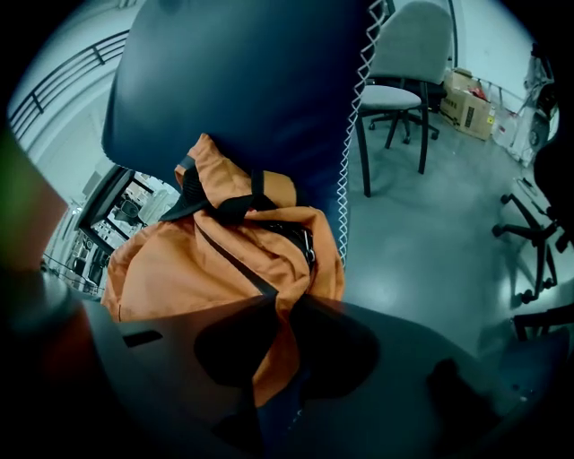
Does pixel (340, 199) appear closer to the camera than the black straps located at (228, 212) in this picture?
no
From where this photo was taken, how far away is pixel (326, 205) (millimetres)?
149 mm
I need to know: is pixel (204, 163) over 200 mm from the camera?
no
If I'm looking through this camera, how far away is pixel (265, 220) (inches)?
4.6 in
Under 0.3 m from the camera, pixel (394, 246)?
no
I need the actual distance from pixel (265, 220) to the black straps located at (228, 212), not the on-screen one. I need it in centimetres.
3.7 cm
